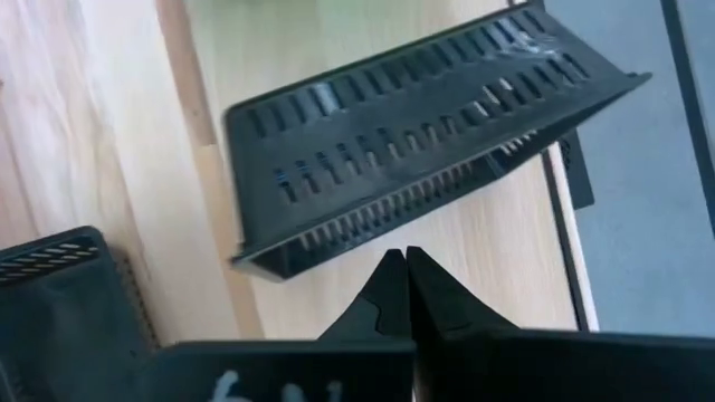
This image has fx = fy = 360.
Prompt: Is the spot at pixel 192,190 located more distant from the camera compared to the spot at pixel 200,20? True or false?
Response: true

Prompt: I'd like the distance from the camera to the spot at pixel 198,179. I need it in centimeters. No need to be exact.
Response: 23

Prompt: Guess how far the spot at pixel 463,322 is from the lens. I need it in centimeters. No need to be exact.
Response: 6

Prompt: the depth at the spot at pixel 39,327? I need it in centimeters. No need to be exact.
Response: 21

Prompt: Which one is farther, camera-wise: the spot at pixel 546,296 or the spot at pixel 577,202?
Response: spot at pixel 577,202

Prompt: how far is it the spot at pixel 463,322 to the spot at pixel 39,327
I need it in centimeters. No need to be exact.
Response: 27

